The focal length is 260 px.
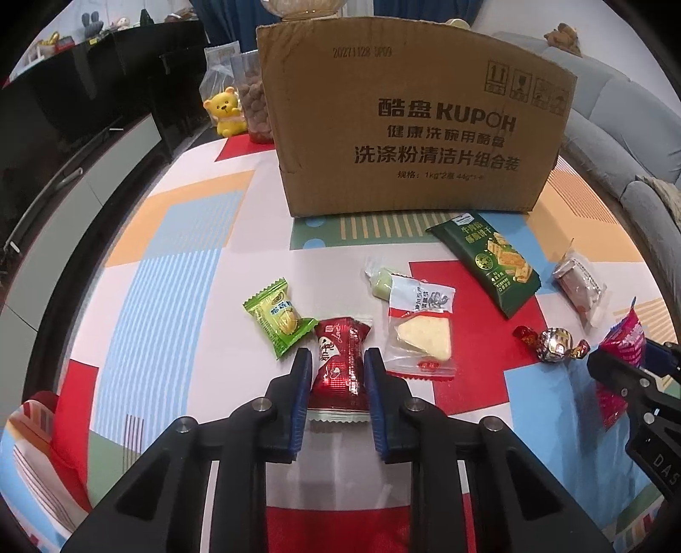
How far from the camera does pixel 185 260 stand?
0.651 feet

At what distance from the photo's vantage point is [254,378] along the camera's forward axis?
0.460 ft

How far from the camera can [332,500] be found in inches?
3.92

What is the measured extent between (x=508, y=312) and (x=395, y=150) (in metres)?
0.132

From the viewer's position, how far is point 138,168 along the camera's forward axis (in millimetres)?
1006

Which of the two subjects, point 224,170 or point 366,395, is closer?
point 366,395

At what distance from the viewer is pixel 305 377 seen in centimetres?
10.1

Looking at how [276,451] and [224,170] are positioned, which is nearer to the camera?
[276,451]

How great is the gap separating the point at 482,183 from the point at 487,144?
36 mm

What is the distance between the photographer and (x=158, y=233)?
0.227 meters

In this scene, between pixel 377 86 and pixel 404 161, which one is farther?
pixel 404 161

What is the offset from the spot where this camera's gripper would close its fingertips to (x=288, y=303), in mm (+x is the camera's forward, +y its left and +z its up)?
(21, 29, 26)

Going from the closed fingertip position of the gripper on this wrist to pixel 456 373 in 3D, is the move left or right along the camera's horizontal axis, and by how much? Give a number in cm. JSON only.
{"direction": "right", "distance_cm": 6.8}

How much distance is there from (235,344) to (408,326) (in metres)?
0.105

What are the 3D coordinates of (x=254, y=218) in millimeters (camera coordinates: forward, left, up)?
(220, 75, 64)

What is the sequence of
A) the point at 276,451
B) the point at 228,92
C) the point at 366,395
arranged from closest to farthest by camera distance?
the point at 276,451 → the point at 366,395 → the point at 228,92

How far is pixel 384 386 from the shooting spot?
0.295ft

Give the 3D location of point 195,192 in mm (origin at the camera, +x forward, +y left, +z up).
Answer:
(263, 169, 115)

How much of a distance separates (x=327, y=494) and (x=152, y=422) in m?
0.119

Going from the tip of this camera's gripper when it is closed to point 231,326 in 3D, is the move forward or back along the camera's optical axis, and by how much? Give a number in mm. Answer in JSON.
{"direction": "forward", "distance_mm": 30}

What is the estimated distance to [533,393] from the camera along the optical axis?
4.63 inches

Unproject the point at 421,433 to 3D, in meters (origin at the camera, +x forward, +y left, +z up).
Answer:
(0.065, -0.024, -0.042)

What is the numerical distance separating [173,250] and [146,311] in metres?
0.065

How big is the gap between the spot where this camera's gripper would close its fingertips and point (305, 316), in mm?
41

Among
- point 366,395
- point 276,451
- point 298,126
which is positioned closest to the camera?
point 276,451

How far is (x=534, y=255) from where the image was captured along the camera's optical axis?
0.176 meters

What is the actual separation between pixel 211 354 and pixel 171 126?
2038 mm
